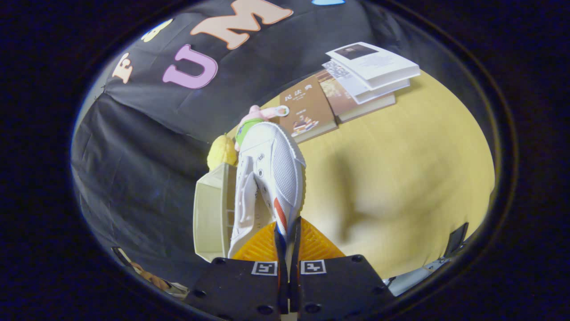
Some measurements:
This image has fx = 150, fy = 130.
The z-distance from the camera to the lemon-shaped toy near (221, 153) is 56.9 centimeters.
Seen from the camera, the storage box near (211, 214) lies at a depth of 40.4 centimeters.
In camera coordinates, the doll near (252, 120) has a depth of 44.3 centimeters.
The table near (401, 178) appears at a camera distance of 23.8 centimeters.
